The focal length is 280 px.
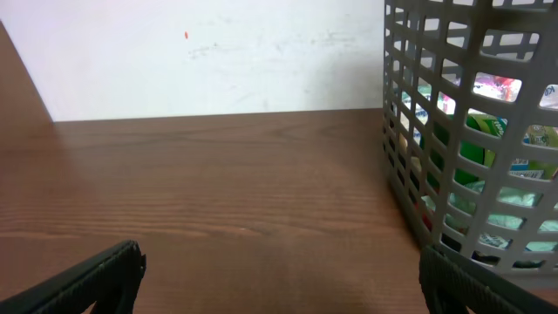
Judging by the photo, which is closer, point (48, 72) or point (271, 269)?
point (271, 269)

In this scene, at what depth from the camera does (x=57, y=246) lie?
0.328m

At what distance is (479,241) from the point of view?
0.710 feet

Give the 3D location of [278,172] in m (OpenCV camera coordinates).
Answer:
(-0.003, 0.022, 0.429)

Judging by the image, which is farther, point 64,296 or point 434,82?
point 434,82

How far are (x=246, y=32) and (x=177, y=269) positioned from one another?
434 millimetres

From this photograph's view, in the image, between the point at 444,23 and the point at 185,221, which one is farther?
the point at 185,221

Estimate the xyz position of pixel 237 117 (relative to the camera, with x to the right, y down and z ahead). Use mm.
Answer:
(-93, -87, 611)

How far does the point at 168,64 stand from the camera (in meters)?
0.577

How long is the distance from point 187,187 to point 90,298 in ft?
1.138

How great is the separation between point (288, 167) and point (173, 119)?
32.5 cm

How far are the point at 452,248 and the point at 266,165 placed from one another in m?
0.276

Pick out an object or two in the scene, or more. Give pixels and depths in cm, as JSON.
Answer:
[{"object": "white wall", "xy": [217, 52], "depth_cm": 56.1}]

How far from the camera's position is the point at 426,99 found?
0.221 metres

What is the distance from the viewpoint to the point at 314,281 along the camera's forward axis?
271mm

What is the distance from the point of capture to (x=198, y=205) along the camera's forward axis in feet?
1.231

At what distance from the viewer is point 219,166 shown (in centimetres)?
45.3

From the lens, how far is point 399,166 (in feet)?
1.027
